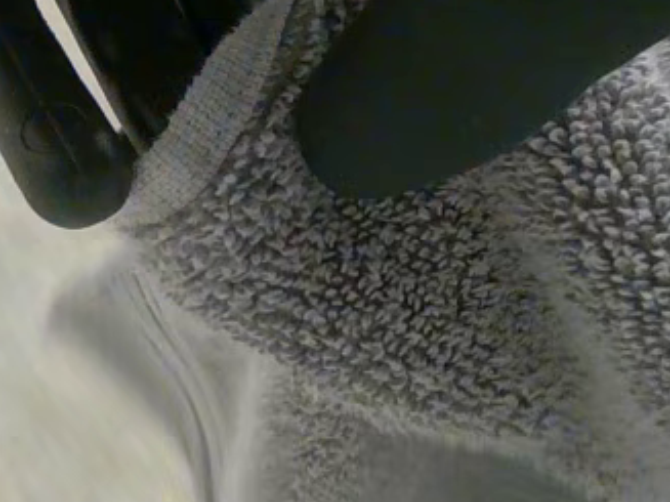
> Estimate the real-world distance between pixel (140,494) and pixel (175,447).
4.2 centimeters.
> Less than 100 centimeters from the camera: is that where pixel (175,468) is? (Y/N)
Y.
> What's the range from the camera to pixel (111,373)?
61.5 centimeters.
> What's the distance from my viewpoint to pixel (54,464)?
59.2 centimeters.
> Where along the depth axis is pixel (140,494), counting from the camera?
60.8 centimeters.
